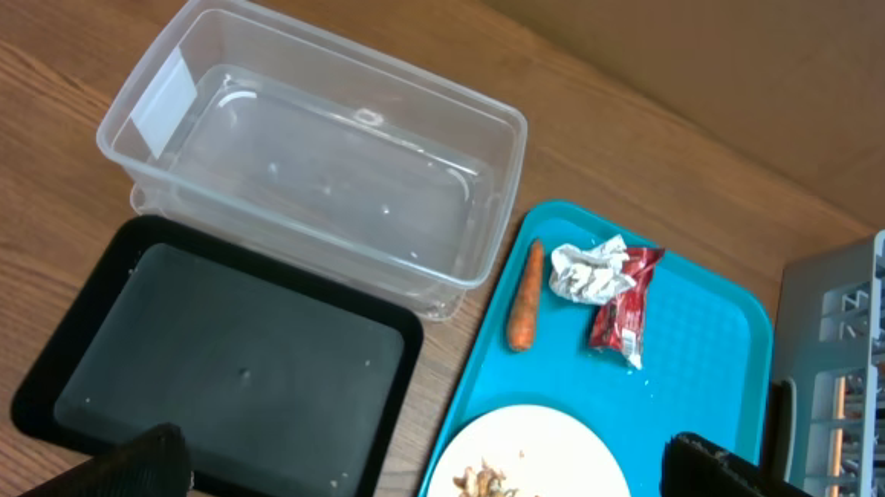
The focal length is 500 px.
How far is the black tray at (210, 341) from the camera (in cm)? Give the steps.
True size ≈ 27.5 cm
Edge pixels: (65, 316), (395, 424)
Apparent size = √((395 − 65)² + (424 − 316)²) = 347 px
Depth = focal length × true size ÷ apparent size = 500 × 27.5 ÷ 347 = 39.6 cm
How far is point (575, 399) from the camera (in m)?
0.482
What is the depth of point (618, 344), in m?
0.488
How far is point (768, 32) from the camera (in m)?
0.520
